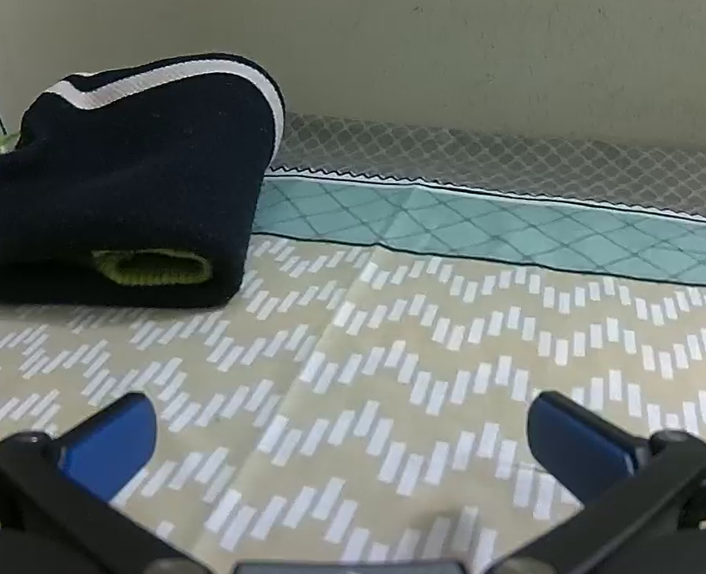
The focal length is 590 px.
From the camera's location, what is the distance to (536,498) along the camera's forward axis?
0.565 feet

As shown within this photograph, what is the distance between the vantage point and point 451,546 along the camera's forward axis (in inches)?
6.39

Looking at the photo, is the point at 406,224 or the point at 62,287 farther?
the point at 406,224

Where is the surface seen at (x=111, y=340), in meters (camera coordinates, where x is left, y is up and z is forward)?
(0.113, -0.026, 0.260)

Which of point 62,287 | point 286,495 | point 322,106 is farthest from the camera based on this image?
point 322,106

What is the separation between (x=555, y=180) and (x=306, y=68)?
219mm

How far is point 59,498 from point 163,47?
0.497 meters

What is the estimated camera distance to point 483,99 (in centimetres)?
42.6

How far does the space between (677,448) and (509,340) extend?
145 mm

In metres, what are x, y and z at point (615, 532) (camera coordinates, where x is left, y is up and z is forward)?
(-0.036, -0.034, 0.070)

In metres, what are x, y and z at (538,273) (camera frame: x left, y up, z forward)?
(-0.092, 0.006, 0.284)

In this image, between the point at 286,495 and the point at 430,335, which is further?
the point at 430,335

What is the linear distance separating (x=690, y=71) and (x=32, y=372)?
45.4 centimetres

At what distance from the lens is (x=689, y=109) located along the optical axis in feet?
1.220

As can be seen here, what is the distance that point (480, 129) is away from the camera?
0.438 metres

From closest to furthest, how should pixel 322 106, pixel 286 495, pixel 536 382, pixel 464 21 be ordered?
pixel 286 495 < pixel 536 382 < pixel 464 21 < pixel 322 106

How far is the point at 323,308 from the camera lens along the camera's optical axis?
0.889 ft

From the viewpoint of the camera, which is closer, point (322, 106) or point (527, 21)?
point (527, 21)

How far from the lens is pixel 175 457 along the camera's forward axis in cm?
19.9

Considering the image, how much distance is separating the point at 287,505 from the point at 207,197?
0.166 metres

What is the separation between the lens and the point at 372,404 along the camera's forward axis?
216mm

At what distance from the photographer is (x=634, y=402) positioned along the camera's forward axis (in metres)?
0.200

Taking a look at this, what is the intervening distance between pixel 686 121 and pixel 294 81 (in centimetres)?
31.5
